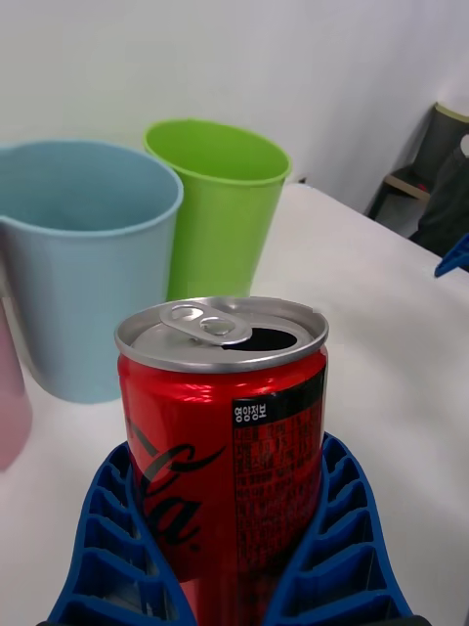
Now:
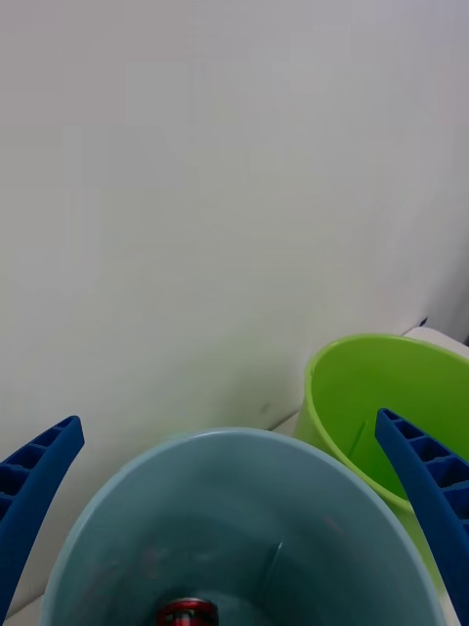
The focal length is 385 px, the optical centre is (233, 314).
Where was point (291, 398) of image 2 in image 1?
hidden
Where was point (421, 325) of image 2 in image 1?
[300, 182]
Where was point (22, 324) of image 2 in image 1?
out of view
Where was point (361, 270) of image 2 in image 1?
[224, 105]
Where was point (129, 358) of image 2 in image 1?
[24, 121]
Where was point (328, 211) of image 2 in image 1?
[182, 36]
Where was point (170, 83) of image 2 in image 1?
out of view
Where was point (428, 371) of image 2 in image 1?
[243, 151]
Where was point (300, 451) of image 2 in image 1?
[130, 155]
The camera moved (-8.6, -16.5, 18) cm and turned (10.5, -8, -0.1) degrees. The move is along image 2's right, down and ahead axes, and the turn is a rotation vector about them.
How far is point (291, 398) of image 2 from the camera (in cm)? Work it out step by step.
Same point in image 1: hidden, so can't triangulate
Depth by eye ≈ 54.0 cm
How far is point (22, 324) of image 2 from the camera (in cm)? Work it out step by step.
Same point in image 1: out of view, so can't triangulate
Depth by eye ≈ 22.9 cm
